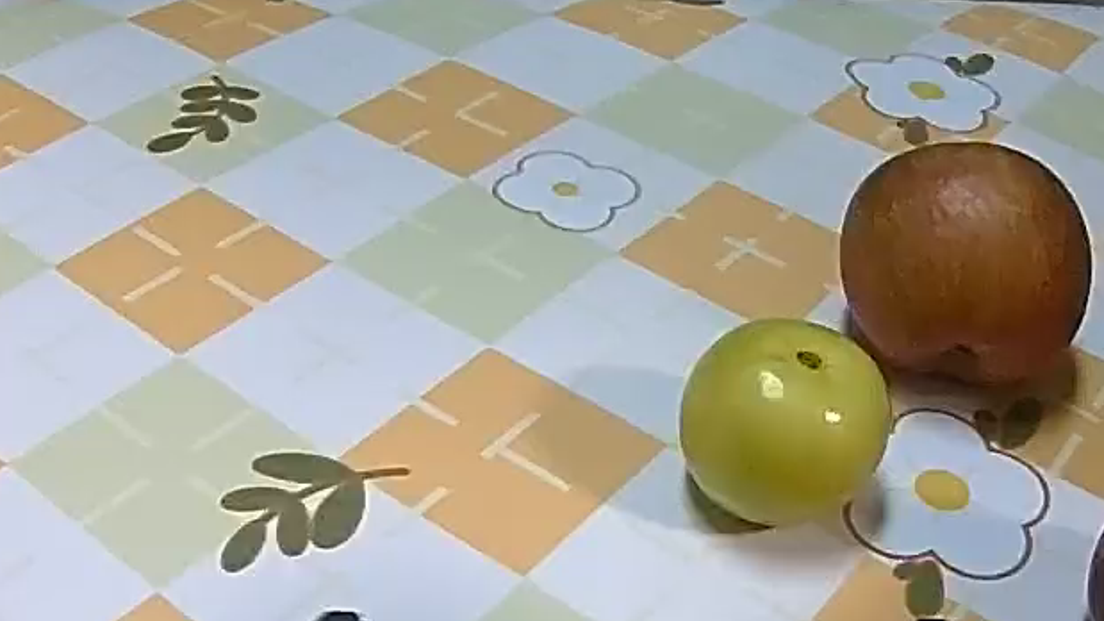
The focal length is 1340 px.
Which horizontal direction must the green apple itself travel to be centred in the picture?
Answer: Left
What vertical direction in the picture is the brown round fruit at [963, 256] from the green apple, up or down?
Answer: Up
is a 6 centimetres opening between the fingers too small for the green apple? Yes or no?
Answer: No
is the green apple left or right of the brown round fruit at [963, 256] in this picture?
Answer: Left
